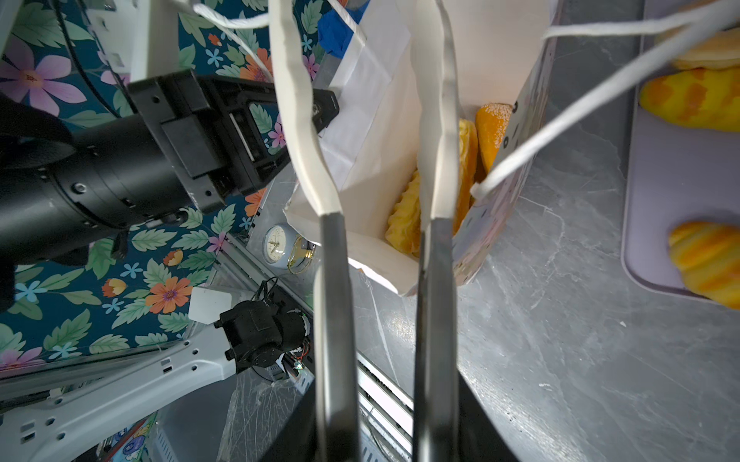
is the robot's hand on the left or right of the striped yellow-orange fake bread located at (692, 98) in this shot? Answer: Left.
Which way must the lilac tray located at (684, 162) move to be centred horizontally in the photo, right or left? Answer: Left.
